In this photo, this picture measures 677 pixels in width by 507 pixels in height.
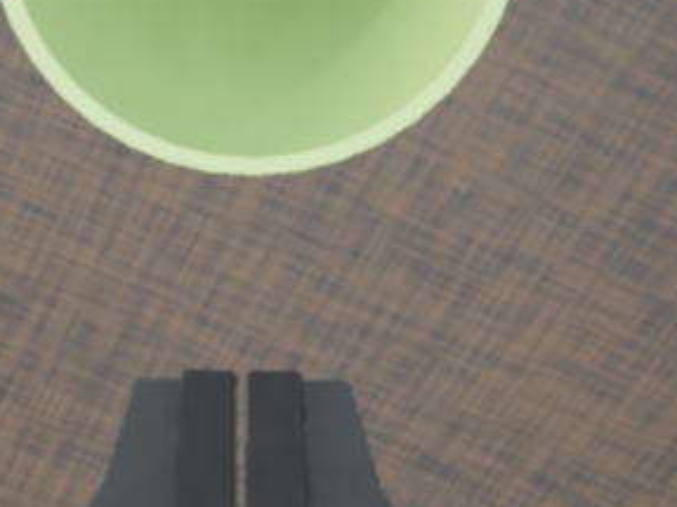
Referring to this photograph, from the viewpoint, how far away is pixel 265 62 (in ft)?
0.853

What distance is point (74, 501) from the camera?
37.7 centimetres

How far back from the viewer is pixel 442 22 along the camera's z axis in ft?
0.783

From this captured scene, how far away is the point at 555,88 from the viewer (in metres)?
0.328

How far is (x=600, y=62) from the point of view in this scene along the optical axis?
0.326m

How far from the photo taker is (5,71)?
0.316m
